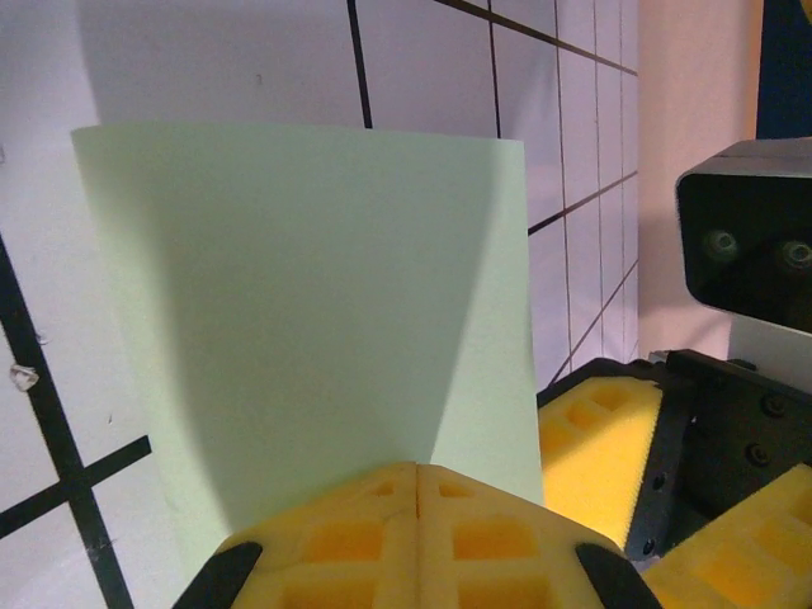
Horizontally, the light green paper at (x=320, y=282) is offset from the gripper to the left.
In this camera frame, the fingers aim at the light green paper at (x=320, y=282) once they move up.
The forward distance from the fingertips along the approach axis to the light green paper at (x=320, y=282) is 1.0 centimeters.
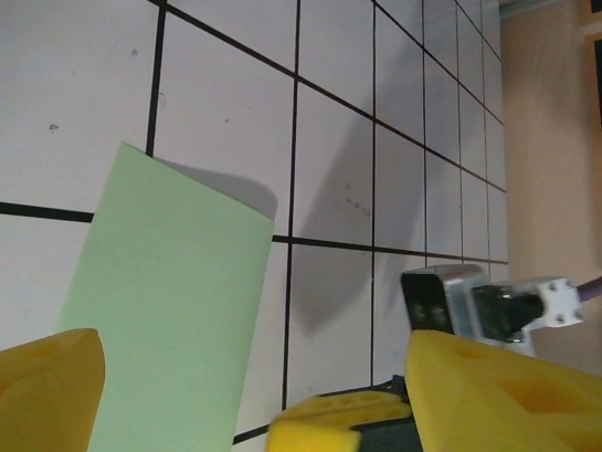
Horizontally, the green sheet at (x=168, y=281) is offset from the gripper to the left.
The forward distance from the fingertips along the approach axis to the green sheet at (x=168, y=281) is 8.5 centimeters.
